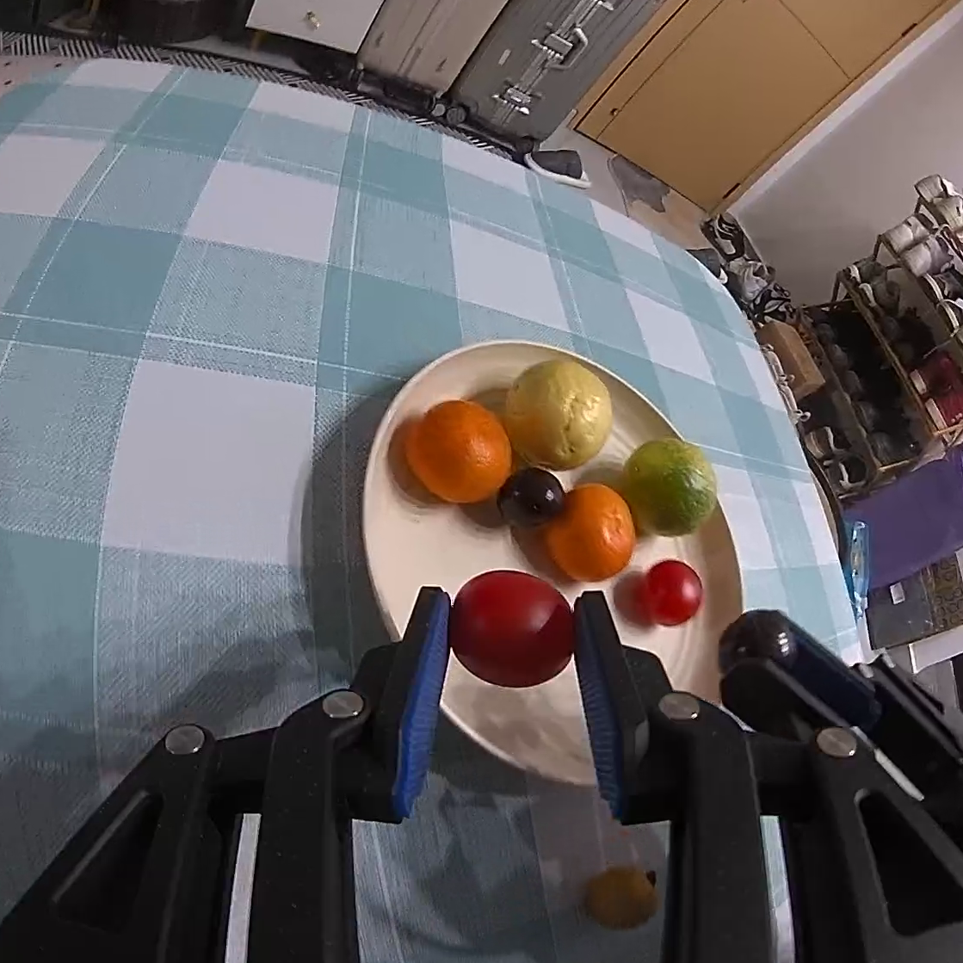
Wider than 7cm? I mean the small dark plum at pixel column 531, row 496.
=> No
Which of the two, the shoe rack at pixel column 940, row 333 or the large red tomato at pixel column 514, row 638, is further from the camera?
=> shoe rack
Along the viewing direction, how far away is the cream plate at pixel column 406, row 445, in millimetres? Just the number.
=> 213
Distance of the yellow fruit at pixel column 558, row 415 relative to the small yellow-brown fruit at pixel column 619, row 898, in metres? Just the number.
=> 0.213
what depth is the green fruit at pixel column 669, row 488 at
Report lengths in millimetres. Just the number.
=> 250
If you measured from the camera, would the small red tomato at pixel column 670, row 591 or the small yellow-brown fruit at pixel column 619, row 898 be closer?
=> small yellow-brown fruit
